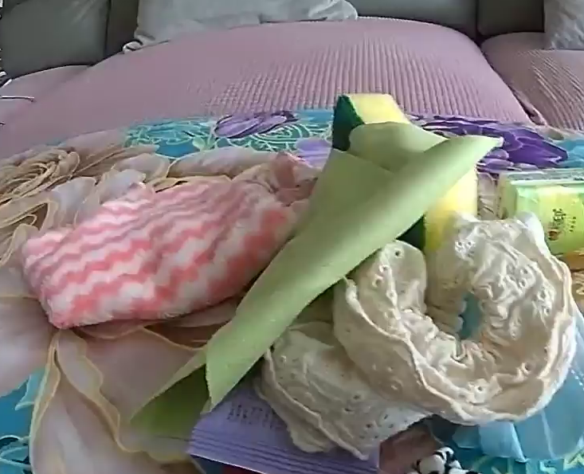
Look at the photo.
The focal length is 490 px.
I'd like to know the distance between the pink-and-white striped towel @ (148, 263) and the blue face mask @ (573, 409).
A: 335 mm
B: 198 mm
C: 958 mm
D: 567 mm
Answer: B
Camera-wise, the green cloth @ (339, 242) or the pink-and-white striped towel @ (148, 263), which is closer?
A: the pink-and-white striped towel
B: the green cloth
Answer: B
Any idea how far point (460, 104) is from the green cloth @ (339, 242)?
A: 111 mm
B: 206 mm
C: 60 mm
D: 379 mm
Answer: D
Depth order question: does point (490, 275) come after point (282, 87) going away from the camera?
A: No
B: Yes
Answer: A
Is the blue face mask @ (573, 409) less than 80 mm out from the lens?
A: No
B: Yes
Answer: A
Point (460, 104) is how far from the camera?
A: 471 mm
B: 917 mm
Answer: A
